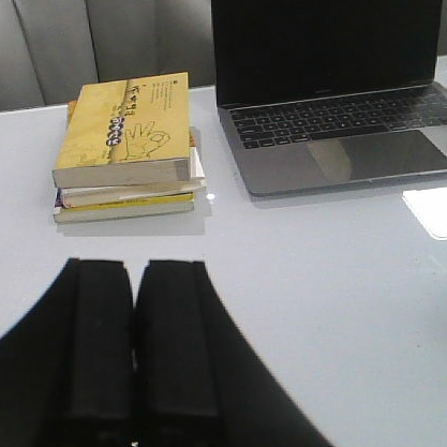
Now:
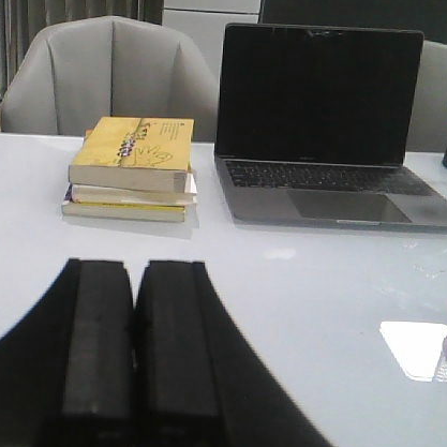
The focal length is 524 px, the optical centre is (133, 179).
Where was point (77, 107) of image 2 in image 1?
[57, 58]
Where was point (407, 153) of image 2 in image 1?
[439, 61]
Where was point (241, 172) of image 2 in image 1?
[251, 125]
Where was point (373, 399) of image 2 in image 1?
[442, 444]
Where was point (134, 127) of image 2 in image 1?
[121, 95]
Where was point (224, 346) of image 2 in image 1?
on the gripper
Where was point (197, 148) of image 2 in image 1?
[196, 96]
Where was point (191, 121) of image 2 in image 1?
[185, 75]
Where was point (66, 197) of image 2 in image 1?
[57, 203]
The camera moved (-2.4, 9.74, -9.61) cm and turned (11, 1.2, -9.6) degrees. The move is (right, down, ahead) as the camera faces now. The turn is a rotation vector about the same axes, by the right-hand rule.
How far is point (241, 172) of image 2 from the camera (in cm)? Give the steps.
Match in image 1: (251, 125)
Lens distortion: small
Without the rotation = (251, 125) rotated by (-11, -1.2, 9.6) degrees = (239, 245)
Parallax in y = 245 - 172 = 73 px
Pixels from centre = 245 - 179 = 66 px
Depth = (focal length · move down - pixels from centre · move ahead) / parallax = (524 · 9.74 - 66 · (-9.61)) / 73 = (5103.76 - (-634.26)) / 73 = 5738.02 / 73 = 78.6 cm
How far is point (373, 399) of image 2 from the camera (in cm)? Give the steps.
Match in image 1: (442, 444)
Lens distortion: small
Without the rotation = (442, 444) rotated by (-11, -1.2, 9.6) degrees = (406, 638)
Parallax in y = 638 - 399 = 239 px
Pixels from centre = 638 - 179 = 459 px
Depth = (focal length · move down - pixels from centre · move ahead) / parallax = (524 · 9.74 - 459 · (-9.61)) / 239 = (5103.76 - (-4410.99)) / 239 = 9514.75 / 239 = 39.8 cm
